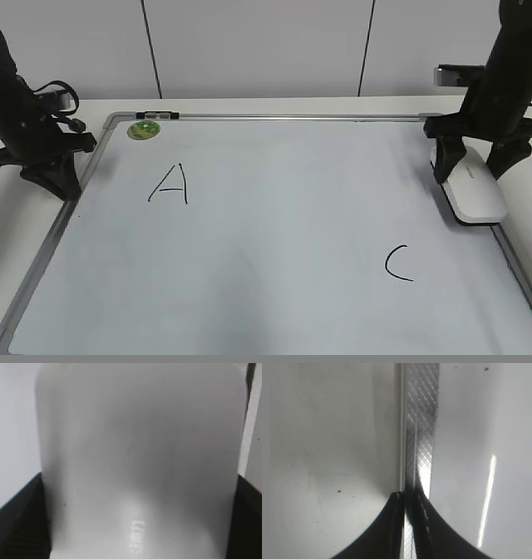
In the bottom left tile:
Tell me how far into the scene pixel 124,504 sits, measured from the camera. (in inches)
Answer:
Depth: 4.3 inches.
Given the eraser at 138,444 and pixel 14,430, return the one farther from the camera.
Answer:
Looks like pixel 14,430.
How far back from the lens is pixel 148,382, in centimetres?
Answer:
I'd estimate 9.7 centimetres.
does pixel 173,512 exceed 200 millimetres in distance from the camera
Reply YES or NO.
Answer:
NO
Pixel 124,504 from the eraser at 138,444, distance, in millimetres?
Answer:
Around 21 millimetres, point to point.
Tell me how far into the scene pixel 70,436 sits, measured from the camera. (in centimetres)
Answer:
Depth: 10.2 centimetres.
